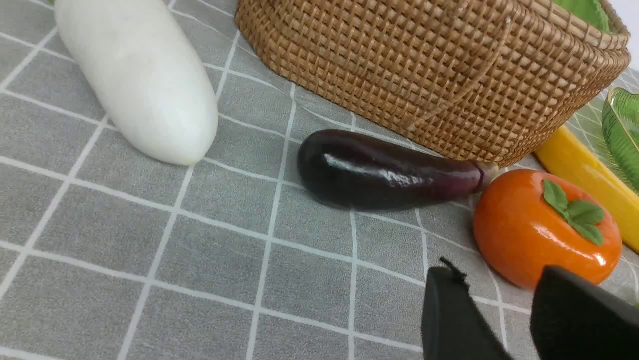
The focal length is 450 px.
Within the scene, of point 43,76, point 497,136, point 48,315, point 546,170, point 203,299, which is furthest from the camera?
point 546,170

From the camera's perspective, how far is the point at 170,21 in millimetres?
246

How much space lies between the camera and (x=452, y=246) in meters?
0.31

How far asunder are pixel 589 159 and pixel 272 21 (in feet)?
0.94

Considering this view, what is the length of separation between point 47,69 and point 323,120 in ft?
0.55

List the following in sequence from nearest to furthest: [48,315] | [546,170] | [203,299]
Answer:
[48,315] < [203,299] < [546,170]

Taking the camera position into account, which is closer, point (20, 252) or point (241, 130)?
point (20, 252)

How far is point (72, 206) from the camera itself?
0.21 m

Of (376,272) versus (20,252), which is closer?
(20,252)

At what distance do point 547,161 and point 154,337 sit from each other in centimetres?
35.5

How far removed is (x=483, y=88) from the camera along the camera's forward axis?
304mm

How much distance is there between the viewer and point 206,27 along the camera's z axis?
33.7 cm

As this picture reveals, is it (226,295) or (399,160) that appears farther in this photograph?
(399,160)

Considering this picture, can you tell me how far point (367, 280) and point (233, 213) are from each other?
3.28 inches

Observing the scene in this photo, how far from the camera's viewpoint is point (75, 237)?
19.8 cm

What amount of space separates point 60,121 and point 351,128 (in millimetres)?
178

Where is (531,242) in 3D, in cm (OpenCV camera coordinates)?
(11.9, 3.3, 25.9)

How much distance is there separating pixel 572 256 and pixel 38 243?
0.880ft

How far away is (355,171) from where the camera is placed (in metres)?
0.24

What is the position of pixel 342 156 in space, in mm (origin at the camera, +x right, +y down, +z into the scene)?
(10, -16, 244)

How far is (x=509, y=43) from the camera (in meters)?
0.28

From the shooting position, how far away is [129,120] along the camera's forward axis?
0.22 meters

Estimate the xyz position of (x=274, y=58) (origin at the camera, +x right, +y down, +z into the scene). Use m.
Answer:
(-0.035, -0.091, 0.324)
